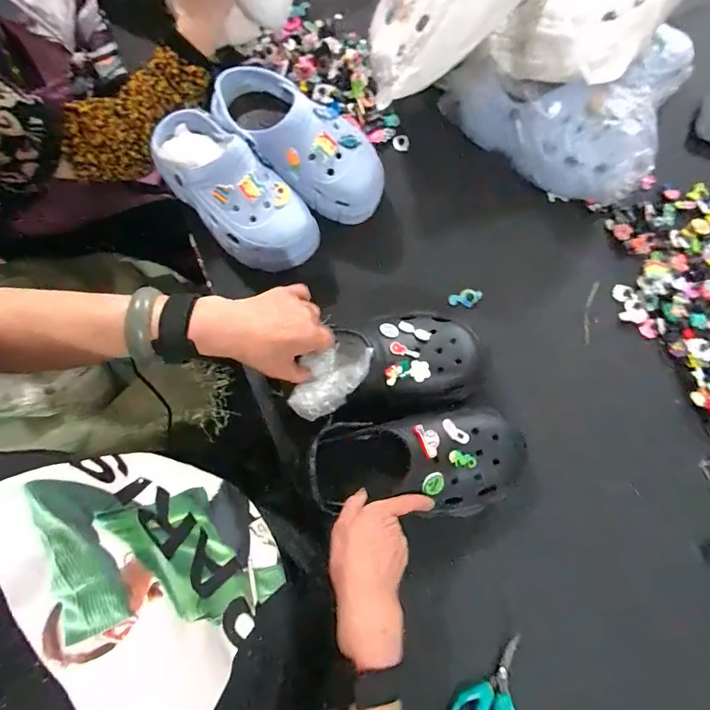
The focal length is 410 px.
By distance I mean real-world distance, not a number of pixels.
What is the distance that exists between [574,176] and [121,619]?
0.67m

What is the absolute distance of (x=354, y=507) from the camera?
1.364 ft

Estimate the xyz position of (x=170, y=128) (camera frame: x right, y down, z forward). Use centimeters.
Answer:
(-23.9, -29.2, 53.3)

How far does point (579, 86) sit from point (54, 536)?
667 mm

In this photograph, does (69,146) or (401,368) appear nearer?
(401,368)

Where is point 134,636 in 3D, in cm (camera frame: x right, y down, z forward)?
(-10.9, 13.9, 20.3)

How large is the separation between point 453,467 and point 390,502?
84mm

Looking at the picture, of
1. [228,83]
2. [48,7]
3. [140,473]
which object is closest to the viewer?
[140,473]

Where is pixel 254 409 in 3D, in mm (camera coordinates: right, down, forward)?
(-154, 83, 632)

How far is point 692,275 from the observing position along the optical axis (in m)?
0.58

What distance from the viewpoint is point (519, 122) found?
0.55 meters

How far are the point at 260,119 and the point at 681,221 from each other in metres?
0.61

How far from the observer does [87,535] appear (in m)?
0.22

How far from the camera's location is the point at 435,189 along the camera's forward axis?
62.7 cm

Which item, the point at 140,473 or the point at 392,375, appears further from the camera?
the point at 392,375

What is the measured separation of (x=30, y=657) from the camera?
17.3cm

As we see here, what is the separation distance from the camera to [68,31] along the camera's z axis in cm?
106.7

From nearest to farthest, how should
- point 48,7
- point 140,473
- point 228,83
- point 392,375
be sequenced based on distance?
point 140,473
point 392,375
point 228,83
point 48,7

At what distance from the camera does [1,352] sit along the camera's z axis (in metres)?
0.31

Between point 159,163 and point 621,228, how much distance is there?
642mm

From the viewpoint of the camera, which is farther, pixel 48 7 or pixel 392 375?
pixel 48 7

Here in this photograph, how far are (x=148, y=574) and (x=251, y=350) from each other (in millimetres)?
197

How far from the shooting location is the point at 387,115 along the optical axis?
2.056ft
